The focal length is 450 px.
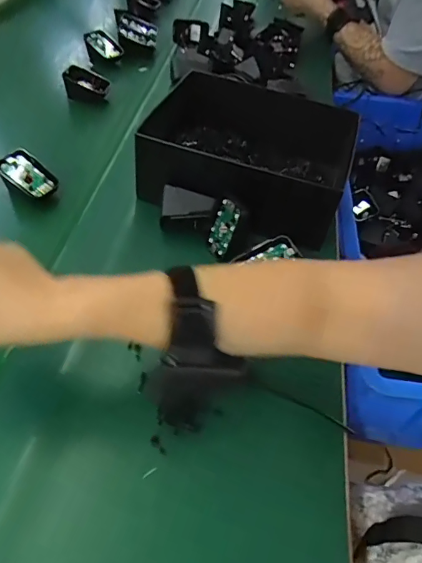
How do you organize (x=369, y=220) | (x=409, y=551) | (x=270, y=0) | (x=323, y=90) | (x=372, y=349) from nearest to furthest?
(x=372, y=349) < (x=409, y=551) < (x=369, y=220) < (x=323, y=90) < (x=270, y=0)

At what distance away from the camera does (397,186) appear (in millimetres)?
809

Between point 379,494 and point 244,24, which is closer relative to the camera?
point 379,494

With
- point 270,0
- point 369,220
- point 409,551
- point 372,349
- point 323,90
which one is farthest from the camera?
point 270,0

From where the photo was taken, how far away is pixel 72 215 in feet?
1.878

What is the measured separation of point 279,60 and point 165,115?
1.087 feet

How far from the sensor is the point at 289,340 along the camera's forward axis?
0.342 meters

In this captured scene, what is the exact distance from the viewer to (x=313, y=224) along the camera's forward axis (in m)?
0.488

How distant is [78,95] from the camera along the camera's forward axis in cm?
68.0

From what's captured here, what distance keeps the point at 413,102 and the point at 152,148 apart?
58.2cm

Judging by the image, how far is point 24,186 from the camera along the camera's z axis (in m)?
0.520

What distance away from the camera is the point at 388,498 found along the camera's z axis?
0.459m

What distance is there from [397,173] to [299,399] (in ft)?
2.032

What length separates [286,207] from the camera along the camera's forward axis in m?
0.477

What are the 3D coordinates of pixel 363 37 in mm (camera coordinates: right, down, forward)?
(265, -424, 780)

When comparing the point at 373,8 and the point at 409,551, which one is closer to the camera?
the point at 409,551

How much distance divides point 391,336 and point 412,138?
0.617 m

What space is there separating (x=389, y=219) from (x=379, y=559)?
521 millimetres

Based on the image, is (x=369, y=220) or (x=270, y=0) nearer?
(x=369, y=220)

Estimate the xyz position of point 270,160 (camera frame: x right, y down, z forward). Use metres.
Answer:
(0.080, -0.162, 0.602)

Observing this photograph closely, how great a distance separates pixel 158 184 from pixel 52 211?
6.02 inches

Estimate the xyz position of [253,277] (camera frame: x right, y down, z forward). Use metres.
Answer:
(0.032, -0.003, 0.342)

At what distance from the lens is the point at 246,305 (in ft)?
1.093
